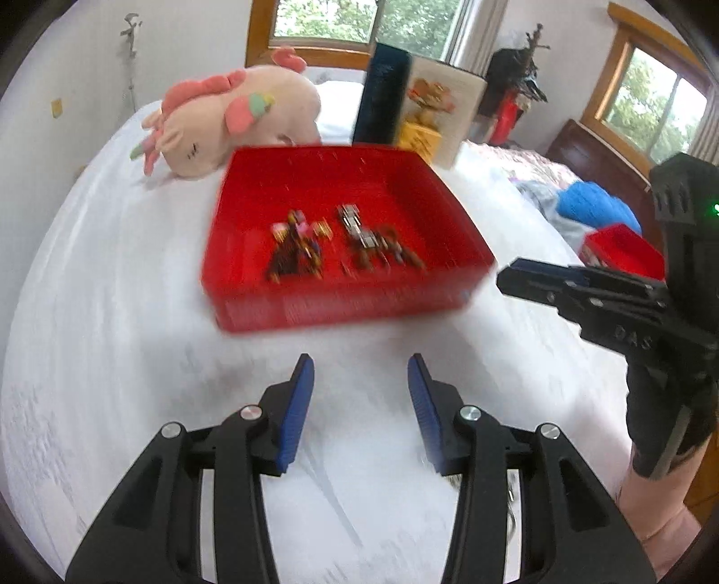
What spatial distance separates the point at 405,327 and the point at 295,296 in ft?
0.363

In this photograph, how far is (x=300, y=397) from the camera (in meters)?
0.099

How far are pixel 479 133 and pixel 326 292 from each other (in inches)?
101.47

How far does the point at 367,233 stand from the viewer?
0.298 m

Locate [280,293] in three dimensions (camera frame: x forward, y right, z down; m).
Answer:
(0.186, -0.056, -0.002)

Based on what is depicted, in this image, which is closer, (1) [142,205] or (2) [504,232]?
(1) [142,205]

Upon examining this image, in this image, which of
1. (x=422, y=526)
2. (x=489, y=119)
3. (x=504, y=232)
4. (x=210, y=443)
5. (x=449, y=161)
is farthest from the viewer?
(x=489, y=119)

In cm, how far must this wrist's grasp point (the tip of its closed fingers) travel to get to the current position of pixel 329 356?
9.9

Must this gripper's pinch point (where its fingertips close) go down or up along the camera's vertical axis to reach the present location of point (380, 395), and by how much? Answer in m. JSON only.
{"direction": "down", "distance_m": 0.046}

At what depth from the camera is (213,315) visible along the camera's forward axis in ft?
0.742

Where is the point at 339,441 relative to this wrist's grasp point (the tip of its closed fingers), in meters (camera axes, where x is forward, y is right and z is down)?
(0.054, -0.015, 0.074)

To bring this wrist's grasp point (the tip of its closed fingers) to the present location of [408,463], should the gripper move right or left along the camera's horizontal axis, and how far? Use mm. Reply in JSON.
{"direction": "right", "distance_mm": 37}

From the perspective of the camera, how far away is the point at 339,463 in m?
0.174

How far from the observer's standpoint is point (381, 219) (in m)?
0.347

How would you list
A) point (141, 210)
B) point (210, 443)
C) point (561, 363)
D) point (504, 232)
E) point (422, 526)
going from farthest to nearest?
point (504, 232) → point (141, 210) → point (561, 363) → point (422, 526) → point (210, 443)

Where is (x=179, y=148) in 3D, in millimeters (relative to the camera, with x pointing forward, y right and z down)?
(278, -247, -200)

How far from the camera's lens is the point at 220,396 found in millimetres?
186

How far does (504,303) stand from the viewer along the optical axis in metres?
0.296

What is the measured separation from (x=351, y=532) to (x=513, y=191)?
2.073 ft

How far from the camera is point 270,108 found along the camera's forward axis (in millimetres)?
323

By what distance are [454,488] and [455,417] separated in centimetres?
15.4

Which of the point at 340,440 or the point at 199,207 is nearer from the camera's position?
the point at 340,440

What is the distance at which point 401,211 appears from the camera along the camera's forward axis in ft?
1.198

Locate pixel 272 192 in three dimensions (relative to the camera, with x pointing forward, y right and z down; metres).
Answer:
(0.347, -0.121, -0.141)

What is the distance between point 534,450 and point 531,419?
0.202 m

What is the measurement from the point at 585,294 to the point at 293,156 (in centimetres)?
34.4
